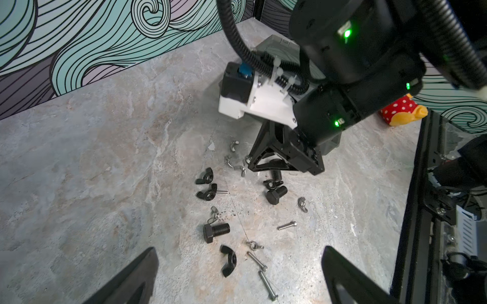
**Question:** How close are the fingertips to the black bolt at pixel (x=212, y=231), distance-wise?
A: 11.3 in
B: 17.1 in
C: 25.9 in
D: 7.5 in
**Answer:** D

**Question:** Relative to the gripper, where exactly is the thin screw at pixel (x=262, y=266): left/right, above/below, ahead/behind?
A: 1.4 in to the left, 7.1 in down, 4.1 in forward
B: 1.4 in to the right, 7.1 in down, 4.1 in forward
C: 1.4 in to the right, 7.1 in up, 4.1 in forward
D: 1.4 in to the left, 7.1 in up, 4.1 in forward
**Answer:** B

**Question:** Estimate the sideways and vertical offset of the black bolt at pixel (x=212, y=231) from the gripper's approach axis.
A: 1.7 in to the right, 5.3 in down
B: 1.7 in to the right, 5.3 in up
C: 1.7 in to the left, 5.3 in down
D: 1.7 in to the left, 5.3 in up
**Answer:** C

